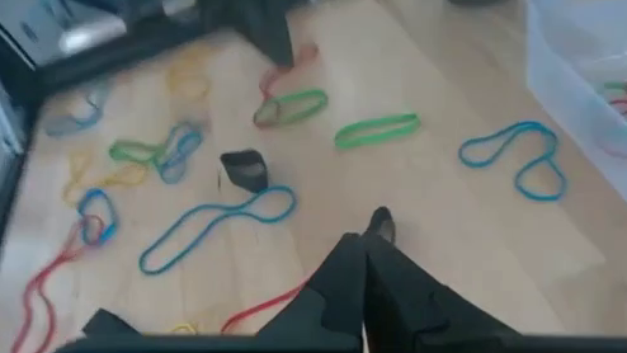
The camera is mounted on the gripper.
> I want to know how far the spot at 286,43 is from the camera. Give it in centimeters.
The camera is 33.5 cm from the spot at 286,43.
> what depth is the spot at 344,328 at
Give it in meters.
Depth: 0.061 m.
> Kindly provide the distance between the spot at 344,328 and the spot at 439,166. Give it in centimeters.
29.5 cm or so.
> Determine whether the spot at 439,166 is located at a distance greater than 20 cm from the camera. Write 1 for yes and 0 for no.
1
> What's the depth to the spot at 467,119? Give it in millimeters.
About 364 mm.
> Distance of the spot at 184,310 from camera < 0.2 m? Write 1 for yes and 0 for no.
0
